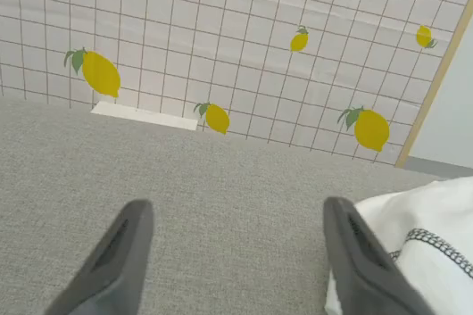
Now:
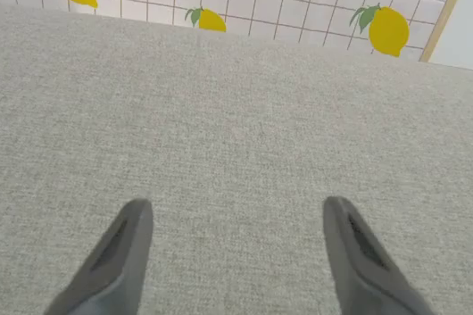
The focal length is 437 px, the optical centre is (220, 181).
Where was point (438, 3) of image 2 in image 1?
[414, 108]
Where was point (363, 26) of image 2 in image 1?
[349, 124]
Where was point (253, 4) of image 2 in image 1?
[253, 102]
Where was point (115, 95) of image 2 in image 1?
[151, 189]
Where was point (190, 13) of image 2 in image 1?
[198, 107]
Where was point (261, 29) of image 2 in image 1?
[259, 122]
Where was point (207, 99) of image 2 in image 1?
[218, 195]
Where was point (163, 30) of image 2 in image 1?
[184, 136]
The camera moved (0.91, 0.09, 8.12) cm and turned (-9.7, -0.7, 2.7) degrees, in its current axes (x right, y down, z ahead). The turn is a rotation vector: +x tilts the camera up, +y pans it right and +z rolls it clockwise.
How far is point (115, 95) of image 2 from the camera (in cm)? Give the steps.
Same point in image 1: (151, 189)
Lens distortion: small
Corrected for the turn = (151, 189) rotated by (9.7, 0.7, -2.7) degrees = (154, 118)
Shift in x = 154 - 115 = 39 px
Pixels from centre = 154 - 220 = -66 px
Depth = (focal length * move right - pixels from centre * move ahead) / shift = (437 * 0.91 - (-66) * 8.12) / 39 = (397.67 - (-535.92)) / 39 = 933.59 / 39 = 23.9 cm
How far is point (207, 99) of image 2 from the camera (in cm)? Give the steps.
Same point in image 1: (218, 195)
Lens distortion: small
Corrected for the turn = (218, 195) rotated by (9.7, 0.7, -2.7) degrees = (222, 121)
Shift in y = 121 - 99 = 22 px
Pixels from centre = 121 - 181 = -60 px
Depth = (focal length * move down - pixels from centre * move ahead) / shift = (437 * 0.09 - (-60) * 8.12) / 22 = (39.33 - (-487.2)) / 22 = 526.53 / 22 = 23.9 cm
